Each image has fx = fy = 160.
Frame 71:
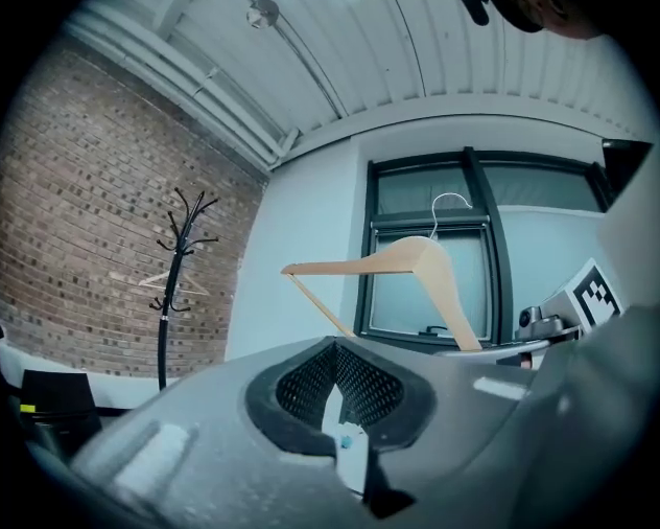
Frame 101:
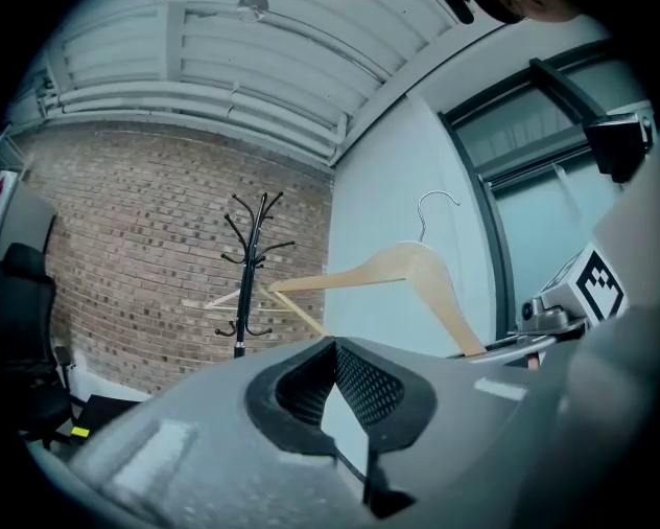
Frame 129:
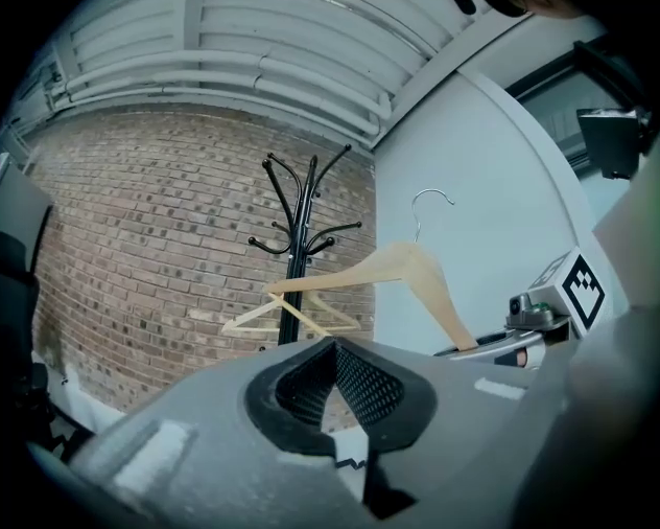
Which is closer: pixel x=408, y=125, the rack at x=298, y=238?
rack at x=298, y=238
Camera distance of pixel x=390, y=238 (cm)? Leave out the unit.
98.7
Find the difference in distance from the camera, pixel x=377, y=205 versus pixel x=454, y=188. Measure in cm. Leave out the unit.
55.5
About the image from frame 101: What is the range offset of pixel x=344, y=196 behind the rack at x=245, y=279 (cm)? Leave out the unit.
66.6
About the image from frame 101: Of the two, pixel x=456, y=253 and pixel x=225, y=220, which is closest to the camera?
pixel x=456, y=253
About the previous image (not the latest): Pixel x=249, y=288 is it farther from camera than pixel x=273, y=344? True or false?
False
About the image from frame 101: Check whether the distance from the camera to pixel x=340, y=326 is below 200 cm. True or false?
True
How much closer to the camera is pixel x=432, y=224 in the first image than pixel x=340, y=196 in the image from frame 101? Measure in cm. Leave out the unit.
44.7
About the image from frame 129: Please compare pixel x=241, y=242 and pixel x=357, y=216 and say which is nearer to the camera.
pixel x=241, y=242
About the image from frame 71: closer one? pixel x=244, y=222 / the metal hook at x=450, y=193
metal hook at x=450, y=193
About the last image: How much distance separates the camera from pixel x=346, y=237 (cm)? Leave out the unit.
99.5
